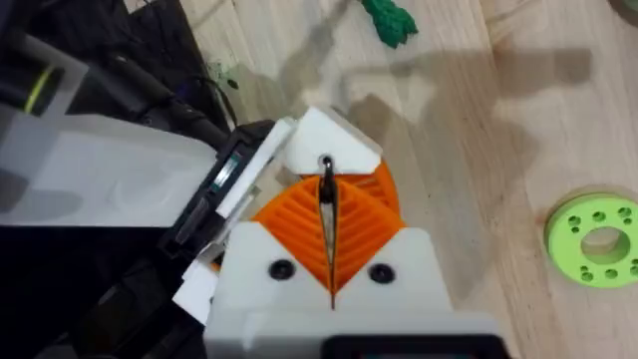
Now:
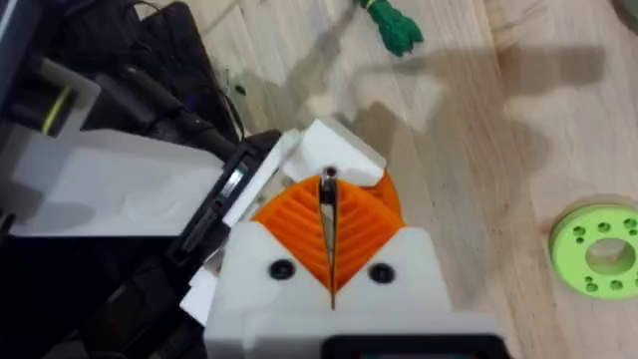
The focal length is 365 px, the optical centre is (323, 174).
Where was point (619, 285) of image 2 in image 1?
[614, 274]
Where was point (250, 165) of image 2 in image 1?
[244, 153]
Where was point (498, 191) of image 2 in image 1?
[494, 183]
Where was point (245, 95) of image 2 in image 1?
[238, 89]
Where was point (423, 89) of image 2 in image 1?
[417, 81]
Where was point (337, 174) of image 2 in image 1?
[333, 162]
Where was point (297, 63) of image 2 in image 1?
[290, 56]
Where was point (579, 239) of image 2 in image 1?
[575, 229]
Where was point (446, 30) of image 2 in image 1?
[440, 21]
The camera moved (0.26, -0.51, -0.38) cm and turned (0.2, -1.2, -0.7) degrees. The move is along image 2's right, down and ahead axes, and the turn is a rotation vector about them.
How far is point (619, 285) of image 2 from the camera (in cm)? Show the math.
Same point in image 1: (614, 274)
Lens distortion: small
Without the rotation = (614, 274) rotated by (-0.2, 1.2, 0.7) degrees = (626, 281)
Parallax in x = 626 - 619 = 7 px, too small to triangulate
Depth ≈ 33.6 cm
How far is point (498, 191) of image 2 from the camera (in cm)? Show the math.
Same point in image 1: (494, 183)
Lens distortion: small
Without the rotation = (494, 183) rotated by (-0.2, 1.2, 0.7) degrees = (503, 187)
Parallax in x = 503 - 498 = 5 px, too small to triangulate
Depth ≈ 36.1 cm
